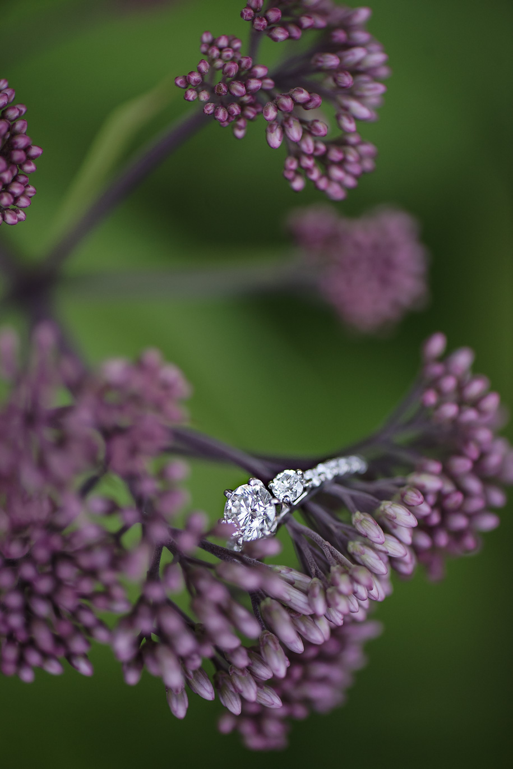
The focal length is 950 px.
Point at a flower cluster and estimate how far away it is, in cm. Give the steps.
Pixel: (305, 686)
Opposite edges: (244, 740), (378, 623)
Span in pixels = √((378 − 244)² + (740 − 623)²) = 178 px
Real span ≈ 2.1 cm
Depth = focal length × real span / span in pixels = 950 × 2.1 / 178 = 11.2 cm
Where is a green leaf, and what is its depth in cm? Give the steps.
Pixel: (109, 153)
Opposite edges: (45, 246), (169, 76)
Span in pixels = √((169 − 45)² + (246 − 76)²) = 210 px
Real span ≈ 2.8 cm
Depth = focal length × real span / span in pixels = 950 × 2.8 / 210 = 12.7 cm
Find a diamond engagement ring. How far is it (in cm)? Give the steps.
Pixel: (278, 497)
Opposite edges: (227, 522), (360, 457)
Span in pixels = √((360 − 227)² + (522 − 457)²) = 148 px
Real span ≈ 1.6 cm
Depth = focal length × real span / span in pixels = 950 × 1.6 / 148 = 10.3 cm
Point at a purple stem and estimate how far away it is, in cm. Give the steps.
Pixel: (125, 184)
Opposite edges: (44, 266), (202, 112)
Span in pixels = √((202 − 44)² + (266 − 112)²) = 221 px
Real span ≈ 2.8 cm
Depth = focal length × real span / span in pixels = 950 × 2.8 / 221 = 12.0 cm
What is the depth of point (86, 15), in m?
0.151
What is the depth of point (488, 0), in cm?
18.4
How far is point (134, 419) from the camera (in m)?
0.093
